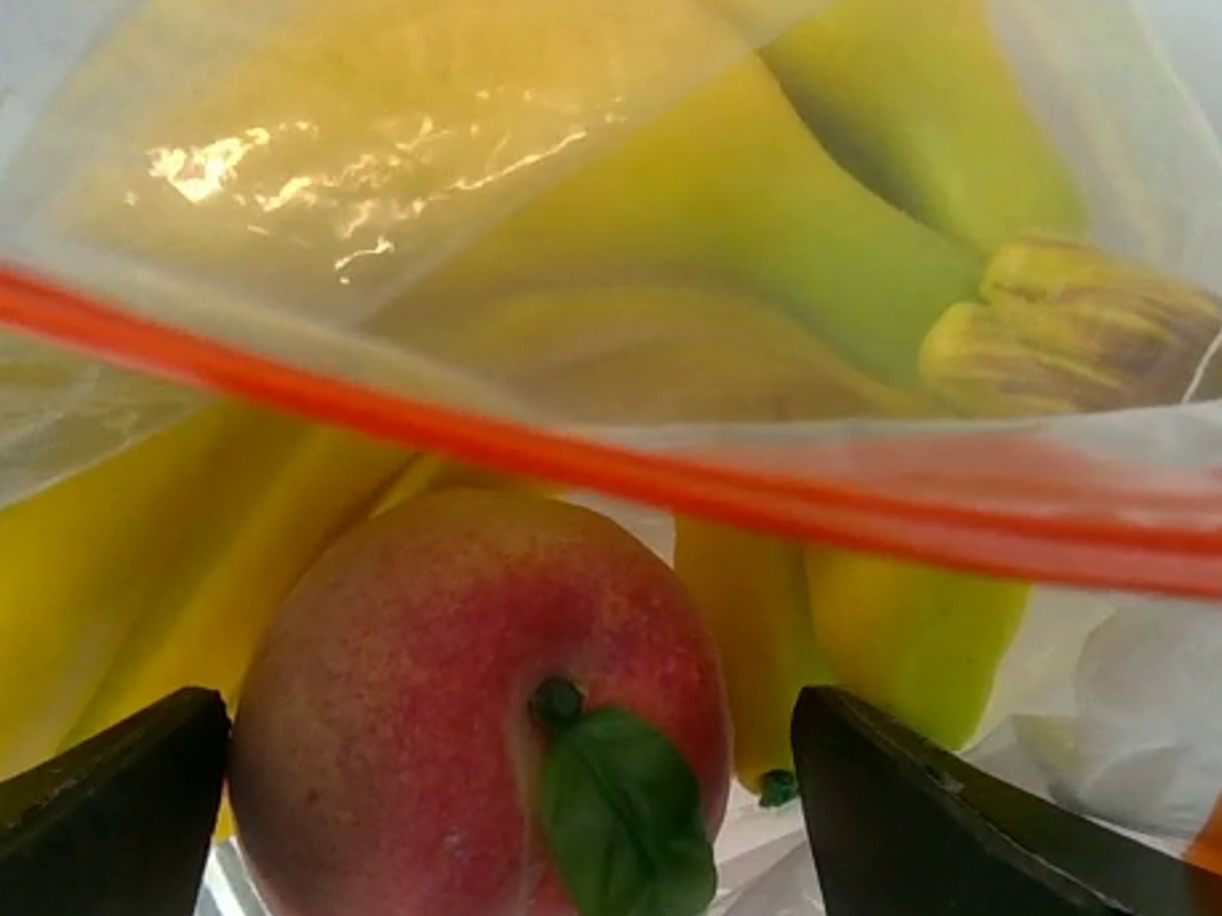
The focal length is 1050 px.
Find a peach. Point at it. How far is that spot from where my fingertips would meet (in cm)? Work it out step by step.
Where the fingertips would meet: at (508, 710), depth ≈ 14.9 cm
Peach: at (467, 786), depth ≈ 12.7 cm
Ahead = object depth − fingertip depth = 12.7 − 14.9 = -2.2 cm
Right of the fingertips ≈ -0.5 cm
Down from the fingertips ≈ 0.6 cm
Straight-line distance = √(ahead² + right² + down²) = √((-2.2)² + (-0.5)² + 0.6²) = 2.3 cm
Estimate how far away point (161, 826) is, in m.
0.122
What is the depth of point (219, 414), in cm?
15.0
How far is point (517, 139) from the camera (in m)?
0.148
